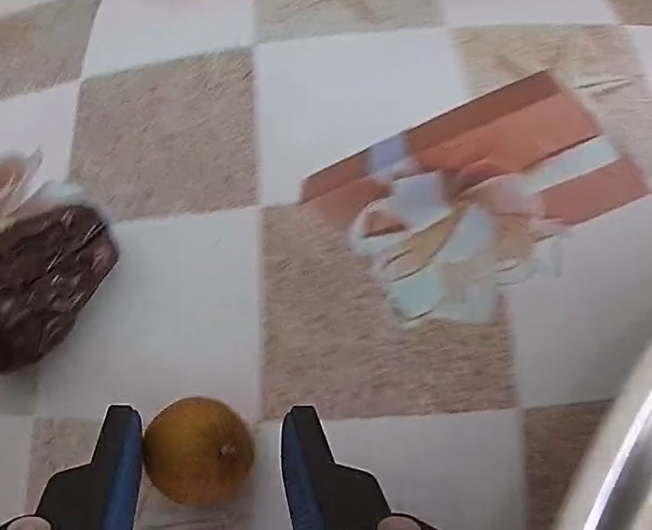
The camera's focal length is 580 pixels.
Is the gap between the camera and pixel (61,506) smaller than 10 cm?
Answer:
yes
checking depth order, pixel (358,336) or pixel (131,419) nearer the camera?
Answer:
pixel (131,419)
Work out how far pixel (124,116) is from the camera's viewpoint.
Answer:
18.0 cm
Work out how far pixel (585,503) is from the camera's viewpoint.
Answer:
9.5 cm
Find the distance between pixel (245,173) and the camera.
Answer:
16.6 cm
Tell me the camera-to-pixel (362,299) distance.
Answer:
14.9 cm
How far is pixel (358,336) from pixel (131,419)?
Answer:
6.2 cm
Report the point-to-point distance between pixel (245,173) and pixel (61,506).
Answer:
11.0 cm
